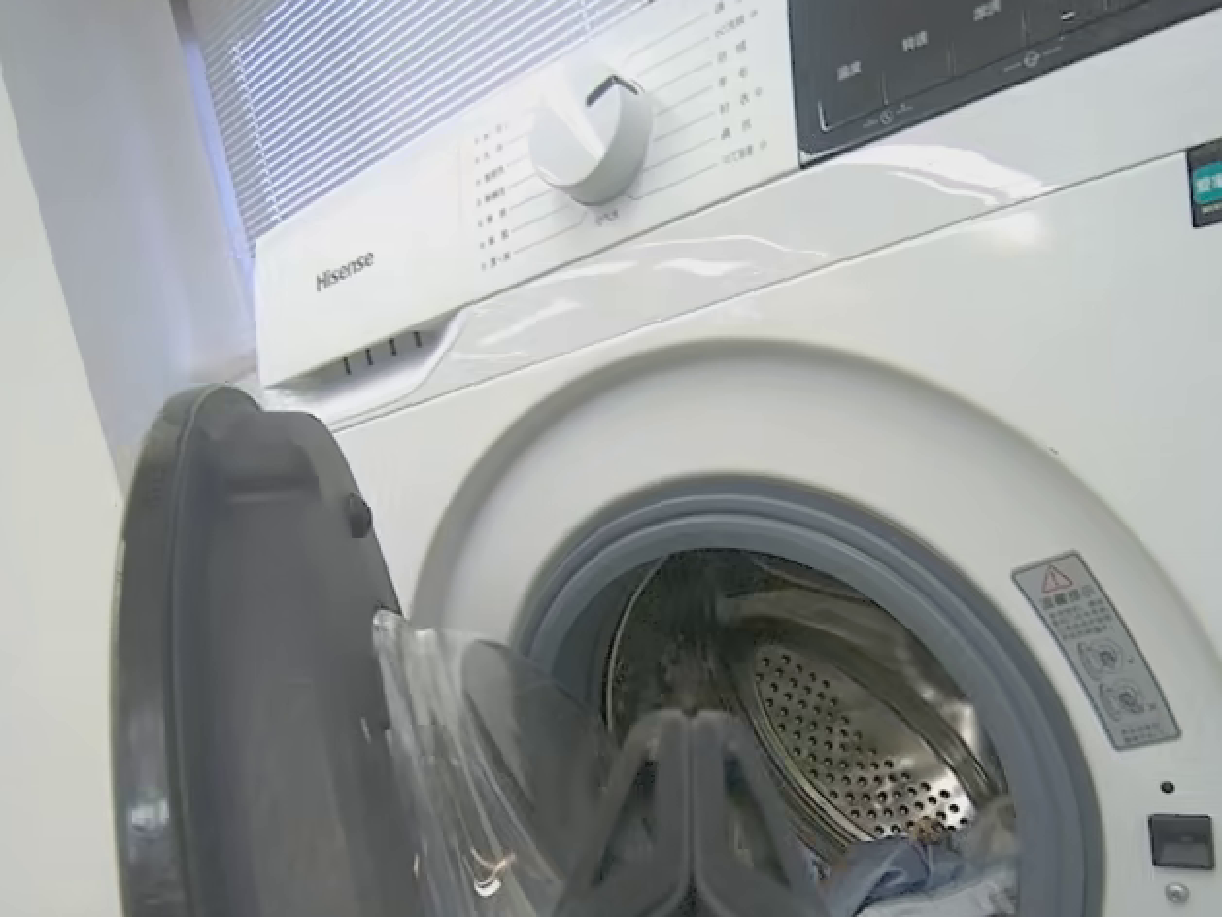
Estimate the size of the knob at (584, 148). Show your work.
Actual size ≈ 5.1 cm
Edges: (563, 191), (620, 76)
Apparent size = √((620 - 563)² + (191 - 76)²) = 128 px
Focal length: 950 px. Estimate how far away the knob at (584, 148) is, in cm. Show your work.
Depth = focal length × actual size / apparent size = 950 × 5.1 / 128 = 37.9 cm
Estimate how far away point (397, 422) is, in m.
0.506
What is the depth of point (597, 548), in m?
0.473
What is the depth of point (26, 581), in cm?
134.1
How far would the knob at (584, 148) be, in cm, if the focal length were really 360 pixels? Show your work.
Depth = focal length × actual size / apparent size = 360 × 5.1 / 128 = 14.3 cm
